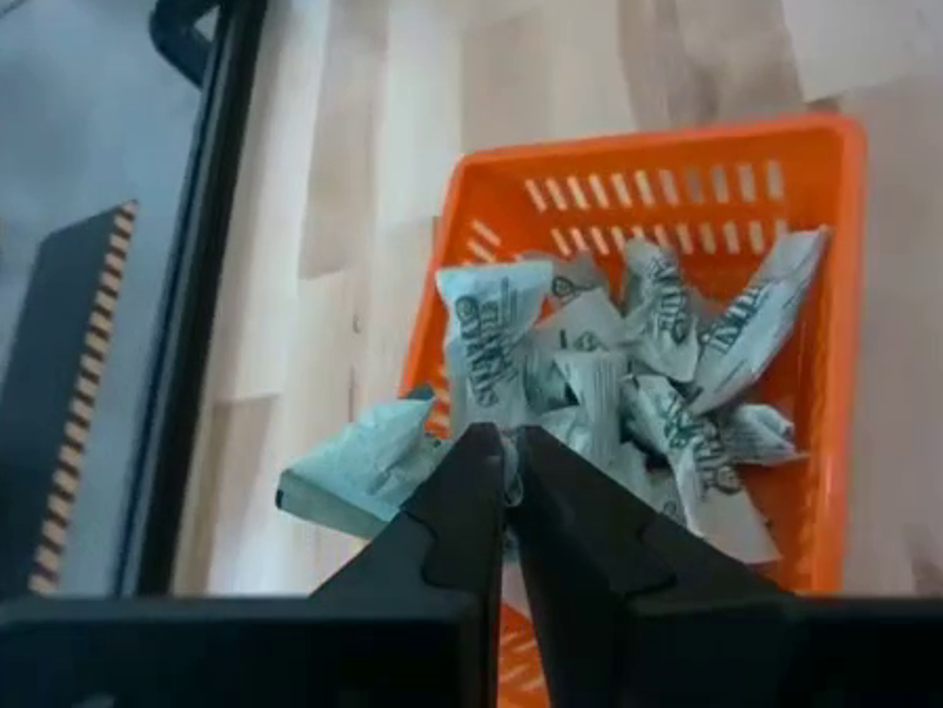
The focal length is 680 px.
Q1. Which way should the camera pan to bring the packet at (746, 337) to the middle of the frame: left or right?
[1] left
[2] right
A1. [2]

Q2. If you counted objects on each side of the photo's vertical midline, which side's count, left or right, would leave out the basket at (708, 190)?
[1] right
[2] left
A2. [2]

